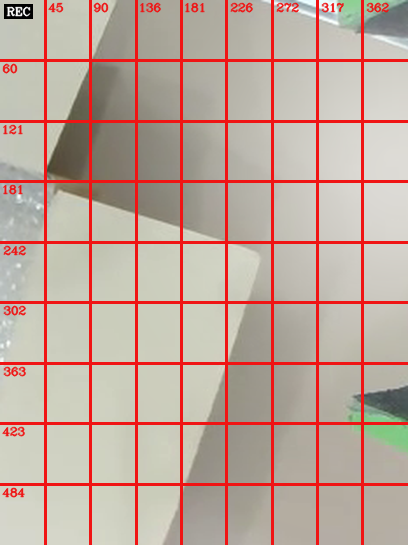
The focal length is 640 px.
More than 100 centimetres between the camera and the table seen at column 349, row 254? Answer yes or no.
No
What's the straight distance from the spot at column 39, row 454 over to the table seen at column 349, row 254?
~24.9 centimetres
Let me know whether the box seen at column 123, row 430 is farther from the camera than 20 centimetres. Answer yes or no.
Yes
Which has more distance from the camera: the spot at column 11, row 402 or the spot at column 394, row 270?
The spot at column 394, row 270
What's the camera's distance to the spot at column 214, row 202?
~44.7 centimetres
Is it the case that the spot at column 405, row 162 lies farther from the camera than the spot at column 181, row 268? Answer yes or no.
Yes
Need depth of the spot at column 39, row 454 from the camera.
~37.9 centimetres
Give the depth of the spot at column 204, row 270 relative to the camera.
~37.5 centimetres
